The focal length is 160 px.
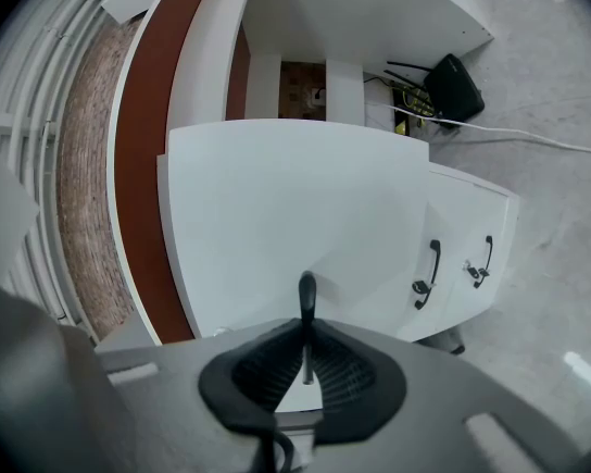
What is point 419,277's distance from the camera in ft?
0.652

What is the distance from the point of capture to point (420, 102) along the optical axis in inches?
17.63

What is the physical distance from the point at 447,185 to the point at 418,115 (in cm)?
46.0

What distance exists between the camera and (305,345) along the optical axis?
0.098 metres

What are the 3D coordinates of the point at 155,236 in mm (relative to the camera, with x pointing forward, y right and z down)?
(163, -163, 0)

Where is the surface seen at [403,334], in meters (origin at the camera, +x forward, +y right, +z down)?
(0.232, 0.191, 0.177)

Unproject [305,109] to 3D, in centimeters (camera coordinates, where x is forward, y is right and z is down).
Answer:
(62.1, 3.6, -56.1)

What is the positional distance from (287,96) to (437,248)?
79.4 cm

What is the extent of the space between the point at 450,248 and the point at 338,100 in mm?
605

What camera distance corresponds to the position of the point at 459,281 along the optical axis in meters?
0.216

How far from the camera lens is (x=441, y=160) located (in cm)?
44.5

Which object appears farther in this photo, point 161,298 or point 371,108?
point 371,108

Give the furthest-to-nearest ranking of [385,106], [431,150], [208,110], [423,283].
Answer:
1. [385,106]
2. [431,150]
3. [423,283]
4. [208,110]

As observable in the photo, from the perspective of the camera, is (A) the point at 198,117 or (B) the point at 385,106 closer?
(A) the point at 198,117

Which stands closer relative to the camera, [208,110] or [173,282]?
[208,110]

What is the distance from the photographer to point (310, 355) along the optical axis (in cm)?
9.9

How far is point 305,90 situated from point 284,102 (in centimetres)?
11.5

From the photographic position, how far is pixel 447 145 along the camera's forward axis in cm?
40.3

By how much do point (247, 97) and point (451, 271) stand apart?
812 mm

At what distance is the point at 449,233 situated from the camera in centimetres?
18.7

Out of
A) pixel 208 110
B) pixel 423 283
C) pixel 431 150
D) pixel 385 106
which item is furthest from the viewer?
pixel 385 106

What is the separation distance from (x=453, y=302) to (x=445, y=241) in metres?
0.158

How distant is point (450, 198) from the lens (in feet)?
0.568
